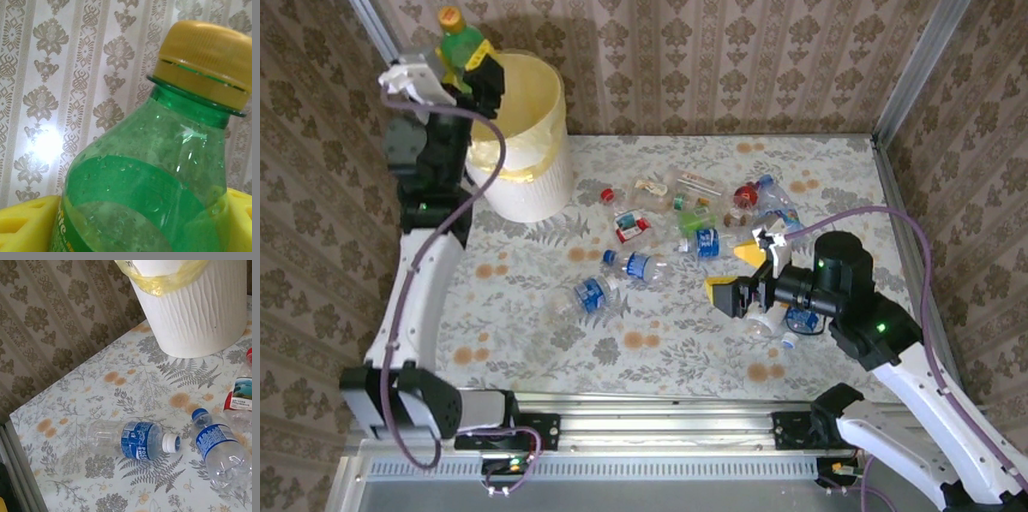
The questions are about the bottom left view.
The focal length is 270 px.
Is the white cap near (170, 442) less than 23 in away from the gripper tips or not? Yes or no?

Yes

